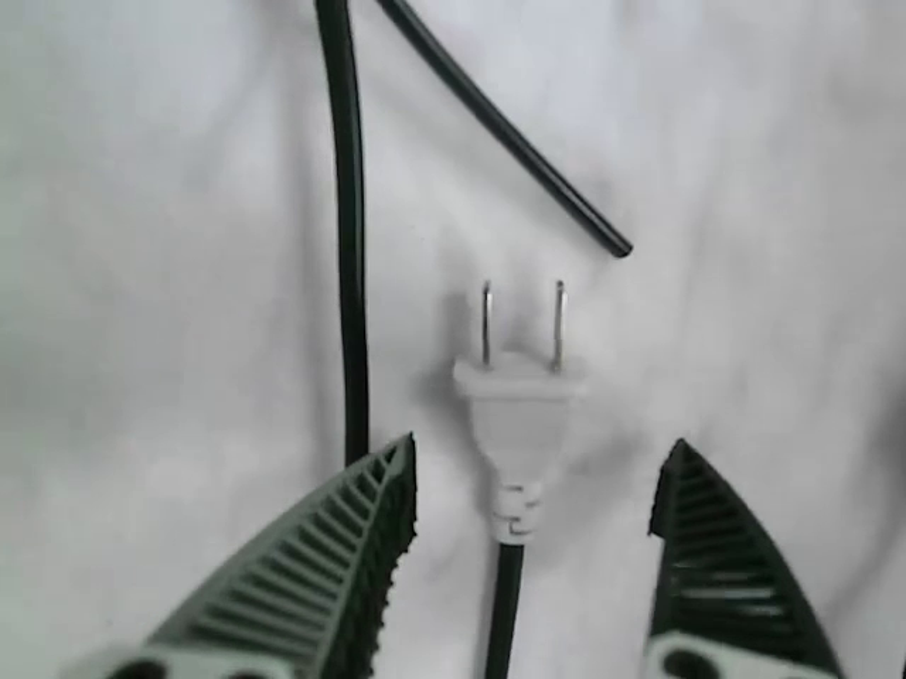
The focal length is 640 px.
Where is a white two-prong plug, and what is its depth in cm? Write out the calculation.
Position in the image: (520, 396)
Opposite edges: (471, 420), (577, 398)
Apparent size = sqrt((577 - 471)^2 + (420 - 398)^2) = 108 px
True size: about 2.2 cm
Distance from the camera = focal length * true size / apparent size = 640 * 2.2 / 108 = 13.0 cm
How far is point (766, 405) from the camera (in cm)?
13.7
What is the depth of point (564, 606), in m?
0.157
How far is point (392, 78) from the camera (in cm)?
11.5
